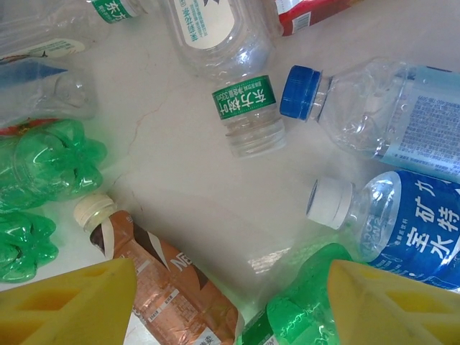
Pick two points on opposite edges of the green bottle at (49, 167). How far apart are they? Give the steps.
True size ≈ 5.7 cm
Edges: (40, 126), (57, 200)
Size in pixels = sqrt((57 - 40)^2 + (200 - 126)^2) = 76 px
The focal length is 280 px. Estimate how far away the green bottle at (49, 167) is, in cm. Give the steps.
Depth = focal length * true size / size in pixels = 280 * 5.7 / 76 = 21.0 cm
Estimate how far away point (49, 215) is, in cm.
27.9
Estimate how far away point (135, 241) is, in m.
0.22
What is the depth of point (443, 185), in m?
0.15
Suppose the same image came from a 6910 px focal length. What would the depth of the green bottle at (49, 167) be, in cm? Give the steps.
Depth = focal length * true size / size in pixels = 6910 * 5.7 / 76 = 518.2 cm
